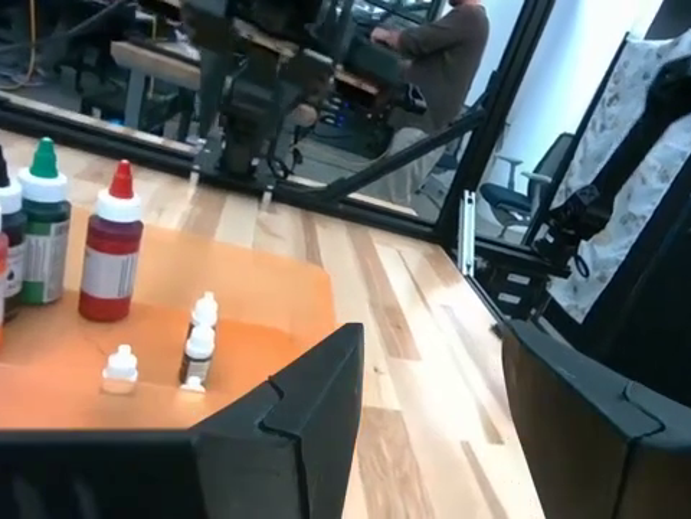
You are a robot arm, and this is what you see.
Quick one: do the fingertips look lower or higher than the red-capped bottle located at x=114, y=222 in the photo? Lower
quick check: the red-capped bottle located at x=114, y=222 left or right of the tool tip Left
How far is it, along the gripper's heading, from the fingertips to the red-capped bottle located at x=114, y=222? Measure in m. Around 0.209 m
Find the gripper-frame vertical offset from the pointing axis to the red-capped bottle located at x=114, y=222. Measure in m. 0.026 m down
